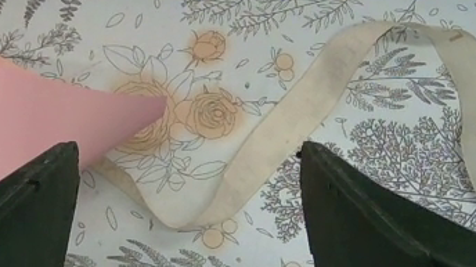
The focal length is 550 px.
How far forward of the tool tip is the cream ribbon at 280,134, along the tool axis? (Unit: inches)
3.7 inches.

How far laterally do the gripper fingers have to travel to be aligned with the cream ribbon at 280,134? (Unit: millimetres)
Right 50 millimetres.

